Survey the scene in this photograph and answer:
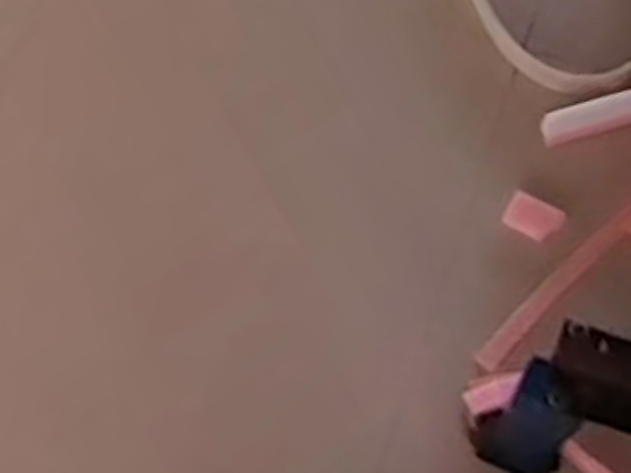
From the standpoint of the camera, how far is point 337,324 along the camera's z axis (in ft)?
5.200

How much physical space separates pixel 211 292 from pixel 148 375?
151 mm

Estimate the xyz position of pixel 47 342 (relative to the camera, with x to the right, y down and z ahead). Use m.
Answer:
(-0.392, 0.154, 1.609)

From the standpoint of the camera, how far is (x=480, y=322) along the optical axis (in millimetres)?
1579

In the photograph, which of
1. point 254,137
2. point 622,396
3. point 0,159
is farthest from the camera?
point 0,159

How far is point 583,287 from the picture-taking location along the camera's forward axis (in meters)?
1.582

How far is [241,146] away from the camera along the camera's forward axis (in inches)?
61.44

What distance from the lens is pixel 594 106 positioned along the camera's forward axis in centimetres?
161.2

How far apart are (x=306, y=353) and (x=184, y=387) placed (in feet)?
0.607

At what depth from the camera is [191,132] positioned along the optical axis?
5.162 feet

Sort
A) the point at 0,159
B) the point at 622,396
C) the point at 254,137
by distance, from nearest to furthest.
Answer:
1. the point at 622,396
2. the point at 254,137
3. the point at 0,159

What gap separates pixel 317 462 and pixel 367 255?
30.4cm

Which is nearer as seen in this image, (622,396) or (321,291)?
(622,396)

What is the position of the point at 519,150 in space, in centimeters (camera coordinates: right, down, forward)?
(31.0, -13.1, 163.6)

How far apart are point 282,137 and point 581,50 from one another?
1.894 feet

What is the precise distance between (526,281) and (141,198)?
0.577 m

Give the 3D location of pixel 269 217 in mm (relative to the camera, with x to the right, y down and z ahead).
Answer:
(-67, -29, 1582)

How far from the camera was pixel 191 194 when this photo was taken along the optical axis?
1590 mm

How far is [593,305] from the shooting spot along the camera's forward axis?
158.8 cm

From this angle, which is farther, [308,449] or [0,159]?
[0,159]

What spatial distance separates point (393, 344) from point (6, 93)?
933 millimetres

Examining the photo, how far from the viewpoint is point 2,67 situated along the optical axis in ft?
6.680
